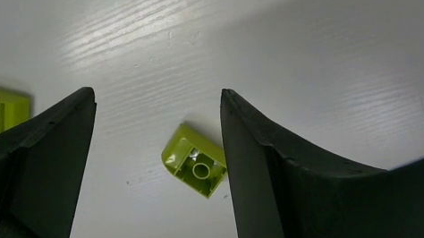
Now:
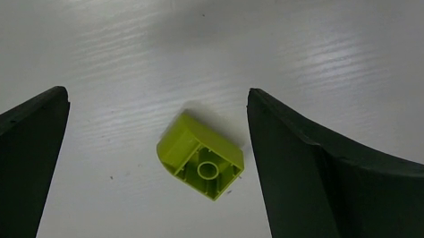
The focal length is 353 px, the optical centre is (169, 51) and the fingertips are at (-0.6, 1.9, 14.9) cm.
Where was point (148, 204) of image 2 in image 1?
[157, 206]
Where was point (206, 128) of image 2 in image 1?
[200, 134]
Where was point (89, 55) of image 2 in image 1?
[111, 76]
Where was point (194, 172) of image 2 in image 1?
[190, 172]
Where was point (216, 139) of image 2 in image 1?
[208, 143]
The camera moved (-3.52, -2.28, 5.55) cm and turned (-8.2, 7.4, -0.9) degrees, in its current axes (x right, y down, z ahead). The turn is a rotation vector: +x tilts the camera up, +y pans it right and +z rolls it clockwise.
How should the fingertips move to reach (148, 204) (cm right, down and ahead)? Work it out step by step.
In image 1: (157, 206)
Lens distortion: small
Without the rotation = (157, 206) rotated by (8.2, -7.4, 0.9) degrees = (111, 150)
Parallax in y = 150 − 204 = -54 px
Pixels from centre = 150 − 51 = 99 px
Depth = (focal length × move down − pixels from centre × move ahead) ÷ parallax = (353 × (-2.28) − 99 × 5.55) ÷ (-54) = (-804.84 − 549.45) ÷ (-54) = -1354.29 ÷ (-54) = 25.1 cm
Right of the camera = (x − centre x) × depth ÷ focal length = (148 − 169) × 25.1 ÷ 353 = -1.5 cm
Down from the camera = (y − centre y) × depth ÷ focal length = (204 − 51) × 25.1 ÷ 353 = 10.9 cm
Offset = (right, down, depth) − fingertips = (-1.5, 10.9, 25.1) − (-0.6, 1.9, 14.9) = (-0.9, 9.0, 10.2) cm
Would the fingertips close on that exact spot? no
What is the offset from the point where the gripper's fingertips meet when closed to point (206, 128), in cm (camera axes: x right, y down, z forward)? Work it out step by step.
In image 1: (200, 134)
Lens distortion: small
Without the rotation = (200, 134) rotated by (8.2, -7.4, 0.9) degrees = (153, 82)
Parallax in x = 153 − 206 = -53 px
Pixels from centre = 153 − 169 = -16 px
Depth = (focal length × move right − pixels from centre × move ahead) ÷ parallax = (353 × (-3.52) − (-16) × 5.55) ÷ (-53) = (-1242.56 − (-88.8)) ÷ (-53) = -1153.76 ÷ (-53) = 21.8 cm
Right of the camera = (x − centre x) × depth ÷ focal length = (206 − 169) × 21.8 ÷ 353 = 2.3 cm
Down from the camera = (y − centre y) × depth ÷ focal length = (128 − 51) × 21.8 ÷ 353 = 4.8 cm
Offset = (right, down, depth) − fingertips = (2.3, 4.8, 21.8) − (-0.6, 1.9, 14.9) = (2.9, 2.9, 6.9) cm
Would the fingertips close on that exact spot? no
